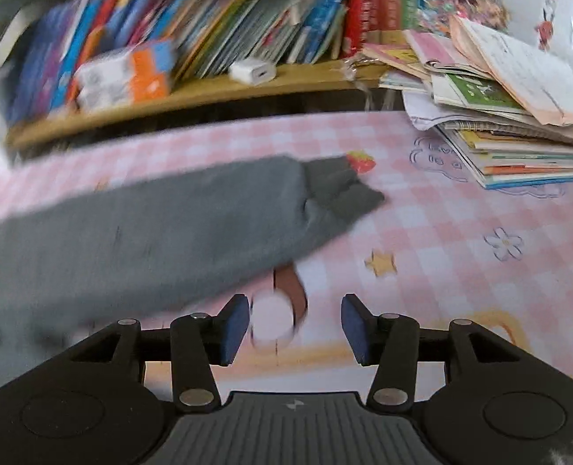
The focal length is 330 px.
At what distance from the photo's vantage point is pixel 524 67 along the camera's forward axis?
0.292m

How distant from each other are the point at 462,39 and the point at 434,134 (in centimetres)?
13.6

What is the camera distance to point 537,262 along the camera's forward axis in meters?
0.234

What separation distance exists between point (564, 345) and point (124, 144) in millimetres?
553

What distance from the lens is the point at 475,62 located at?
29.7 centimetres

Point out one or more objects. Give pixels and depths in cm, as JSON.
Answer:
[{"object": "sleeve", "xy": [163, 230], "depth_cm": 28.1}, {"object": "printed strawberry", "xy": [362, 162], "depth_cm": 34.6}]

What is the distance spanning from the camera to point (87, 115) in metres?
0.424

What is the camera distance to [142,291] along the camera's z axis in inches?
9.31

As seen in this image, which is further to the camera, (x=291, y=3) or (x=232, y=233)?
(x=291, y=3)

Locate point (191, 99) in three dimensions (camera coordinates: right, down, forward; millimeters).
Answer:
(-135, -187, 426)

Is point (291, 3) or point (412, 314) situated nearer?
point (412, 314)

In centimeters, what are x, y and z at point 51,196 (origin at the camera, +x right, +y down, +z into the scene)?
(-30.9, -4.4, 35.2)

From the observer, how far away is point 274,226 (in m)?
0.278

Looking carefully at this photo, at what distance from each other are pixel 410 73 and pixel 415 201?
0.165 meters

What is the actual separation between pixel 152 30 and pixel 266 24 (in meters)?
0.171

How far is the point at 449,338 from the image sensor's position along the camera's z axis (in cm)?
7.9

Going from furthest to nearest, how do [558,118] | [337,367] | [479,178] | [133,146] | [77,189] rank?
1. [133,146]
2. [77,189]
3. [479,178]
4. [558,118]
5. [337,367]

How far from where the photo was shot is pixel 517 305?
21.0 centimetres
